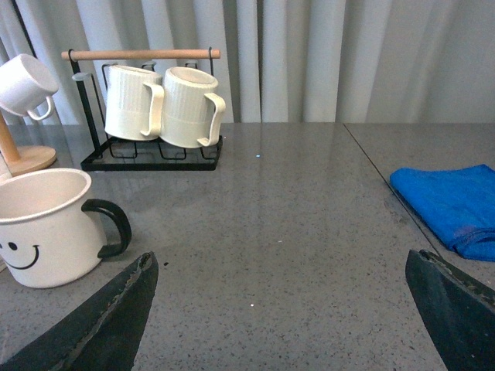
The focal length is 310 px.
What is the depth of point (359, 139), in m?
0.62
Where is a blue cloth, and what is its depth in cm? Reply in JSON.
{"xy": [452, 204], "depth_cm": 37.4}
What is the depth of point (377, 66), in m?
0.67
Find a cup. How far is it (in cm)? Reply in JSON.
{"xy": [49, 224], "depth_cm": 25.8}
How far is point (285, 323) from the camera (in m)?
0.26
